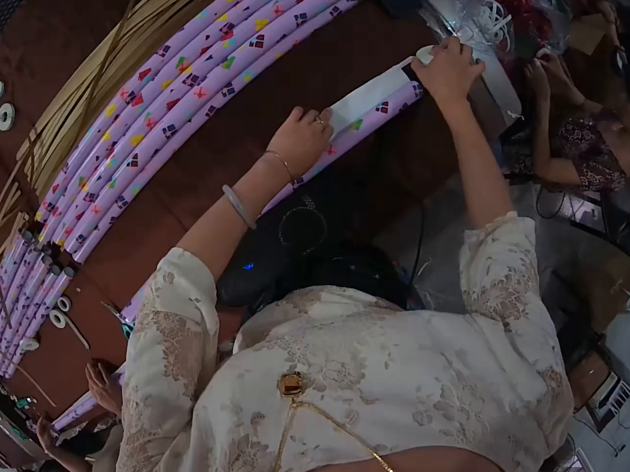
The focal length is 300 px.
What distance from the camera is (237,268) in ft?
1.56

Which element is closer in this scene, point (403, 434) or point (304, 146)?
point (403, 434)

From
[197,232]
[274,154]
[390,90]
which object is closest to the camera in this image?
[197,232]

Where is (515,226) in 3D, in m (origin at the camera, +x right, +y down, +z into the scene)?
(0.246, -0.013, 0.303)

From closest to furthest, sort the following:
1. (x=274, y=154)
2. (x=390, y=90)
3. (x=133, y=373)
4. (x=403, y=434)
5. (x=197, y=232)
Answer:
(x=403, y=434) → (x=133, y=373) → (x=197, y=232) → (x=274, y=154) → (x=390, y=90)

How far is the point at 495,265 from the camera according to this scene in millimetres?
281

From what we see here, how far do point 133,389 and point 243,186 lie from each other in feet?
0.86

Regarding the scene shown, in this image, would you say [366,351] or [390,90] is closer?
[366,351]

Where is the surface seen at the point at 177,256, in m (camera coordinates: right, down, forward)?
(-0.149, 0.022, 0.299)

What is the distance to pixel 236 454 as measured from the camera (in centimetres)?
16.6

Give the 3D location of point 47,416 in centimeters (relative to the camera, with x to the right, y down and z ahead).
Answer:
(-94.6, 67.9, 59.6)

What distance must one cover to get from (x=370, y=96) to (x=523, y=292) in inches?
14.52

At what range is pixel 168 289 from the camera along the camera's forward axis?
0.27 meters

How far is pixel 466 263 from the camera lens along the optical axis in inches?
13.59

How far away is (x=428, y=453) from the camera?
0.14 metres

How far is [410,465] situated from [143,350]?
0.25m

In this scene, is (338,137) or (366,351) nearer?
(366,351)

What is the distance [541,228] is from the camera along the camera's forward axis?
62.89 inches

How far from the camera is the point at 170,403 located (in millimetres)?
207

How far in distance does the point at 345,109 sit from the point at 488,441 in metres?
0.47

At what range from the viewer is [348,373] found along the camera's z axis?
0.23 m

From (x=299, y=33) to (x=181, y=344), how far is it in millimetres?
452

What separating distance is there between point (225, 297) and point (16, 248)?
20.16 inches
